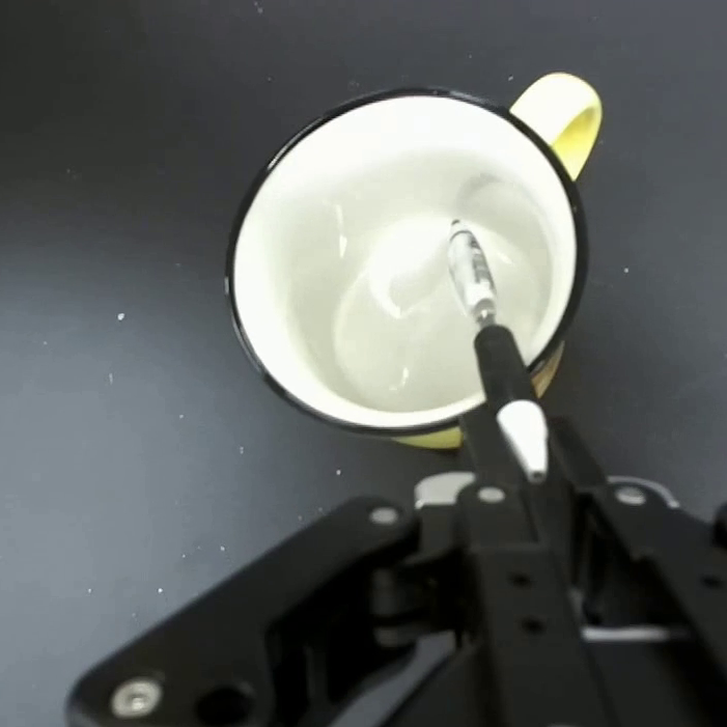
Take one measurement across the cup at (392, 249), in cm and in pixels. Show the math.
Real span ≈ 9.3 cm
Endpoints: (232, 234), (585, 269)
Apparent span = √((585 − 232)² + (269 − 234)²) = 355 px
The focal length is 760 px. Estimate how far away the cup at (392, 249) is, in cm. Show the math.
Depth = focal length × real span / apparent span = 760 × 9.3 / 355 = 19.9 cm
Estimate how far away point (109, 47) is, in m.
0.344
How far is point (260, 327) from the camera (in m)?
0.204
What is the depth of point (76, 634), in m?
0.292
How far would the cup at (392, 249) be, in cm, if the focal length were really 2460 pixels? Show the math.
Depth = focal length × real span / apparent span = 2460 × 9.3 / 355 = 64.4 cm
